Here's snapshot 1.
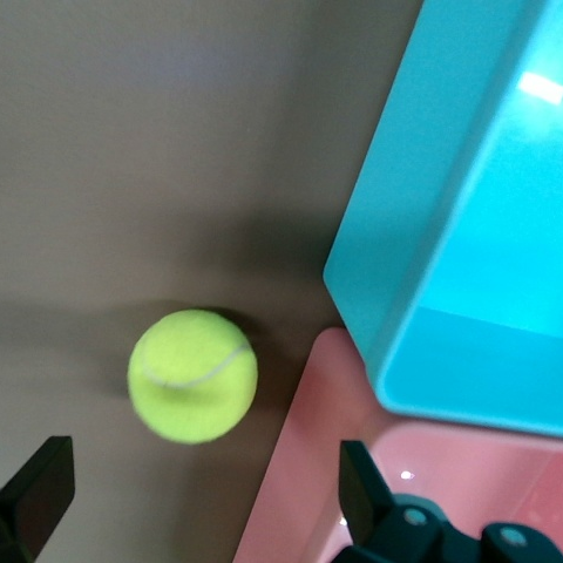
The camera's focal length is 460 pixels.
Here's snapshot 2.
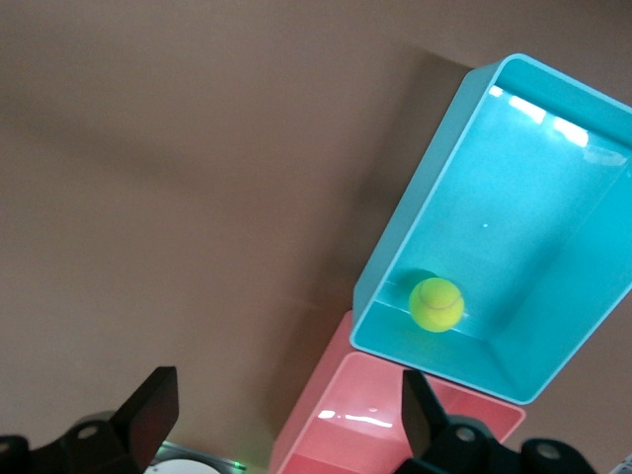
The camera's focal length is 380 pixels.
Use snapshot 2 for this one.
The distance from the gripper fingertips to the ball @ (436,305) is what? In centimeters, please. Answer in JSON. {"estimate_cm": 32.6}
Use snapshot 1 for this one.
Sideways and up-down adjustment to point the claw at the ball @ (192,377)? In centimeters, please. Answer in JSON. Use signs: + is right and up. {"right_cm": -1.1, "up_cm": 1.0}
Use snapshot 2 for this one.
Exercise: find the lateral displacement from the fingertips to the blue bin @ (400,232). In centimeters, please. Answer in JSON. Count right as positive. {"right_cm": 9.6}
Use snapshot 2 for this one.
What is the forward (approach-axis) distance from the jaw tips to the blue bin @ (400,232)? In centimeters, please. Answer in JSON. {"estimate_cm": 23.1}
